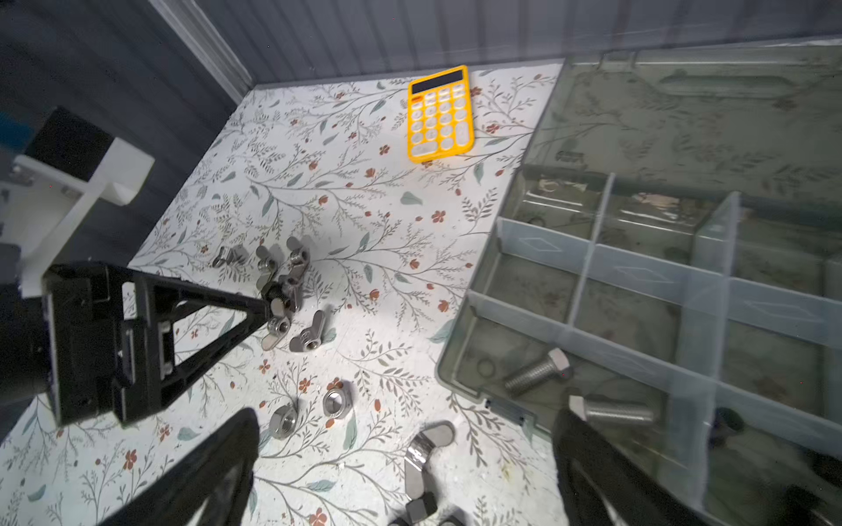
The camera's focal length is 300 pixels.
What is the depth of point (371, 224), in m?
0.366
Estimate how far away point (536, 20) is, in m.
0.390
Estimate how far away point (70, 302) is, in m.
0.137
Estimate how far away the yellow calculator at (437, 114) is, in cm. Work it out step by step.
Physical size: about 8.4 cm
Opposite edges: (409, 117), (471, 111)
Size in the image = sqrt((471 - 409)^2 + (117 - 111)^2) = 62 px
Depth = focal length * physical size / size in the image = 300 * 8.4 / 62 = 40.6 cm
